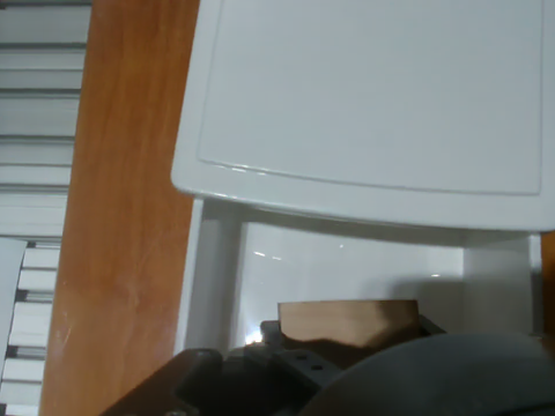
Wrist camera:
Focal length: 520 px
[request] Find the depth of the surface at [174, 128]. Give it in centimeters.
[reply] about 45.0 centimetres
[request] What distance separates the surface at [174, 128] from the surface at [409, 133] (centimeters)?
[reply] about 26.7 centimetres
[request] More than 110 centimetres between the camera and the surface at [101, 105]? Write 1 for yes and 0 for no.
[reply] 0
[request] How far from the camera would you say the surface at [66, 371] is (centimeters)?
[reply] about 40.5 centimetres
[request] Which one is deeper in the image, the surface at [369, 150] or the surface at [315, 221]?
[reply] the surface at [315, 221]
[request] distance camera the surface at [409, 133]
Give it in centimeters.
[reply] about 23.0 centimetres
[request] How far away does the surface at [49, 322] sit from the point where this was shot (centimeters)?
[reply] about 41.7 centimetres
